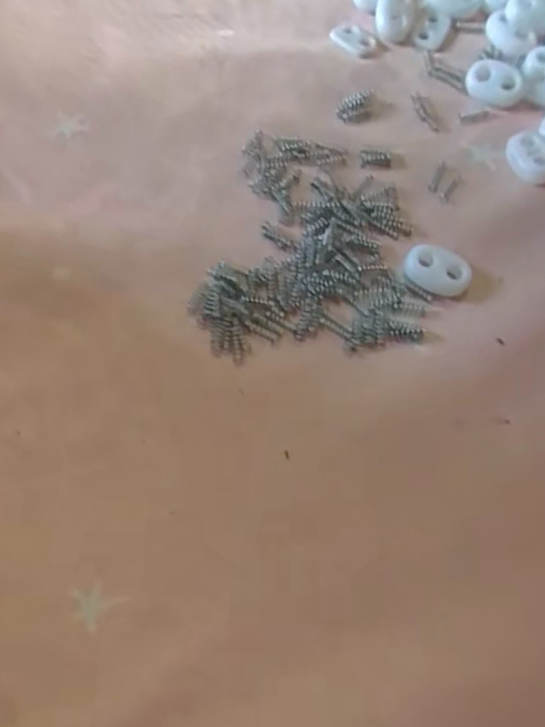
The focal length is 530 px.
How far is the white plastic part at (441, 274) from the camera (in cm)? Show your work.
Edge pixels: (406, 254), (469, 286)
Physical span ≈ 2.4 cm
Span in the image = √((469 − 406)² + (286 − 254)²) = 71 px
Distance from the camera = focal length × physical span / span in the image = 530 × 2.4 / 71 = 17.9 cm
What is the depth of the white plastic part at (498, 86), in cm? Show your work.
Edge pixels: (464, 83), (524, 83)
Physical span ≈ 2.3 cm
Span in the image = 524 − 464 = 60 px
Distance from the camera = focal length × physical span / span in the image = 530 × 2.3 / 60 = 20.3 cm
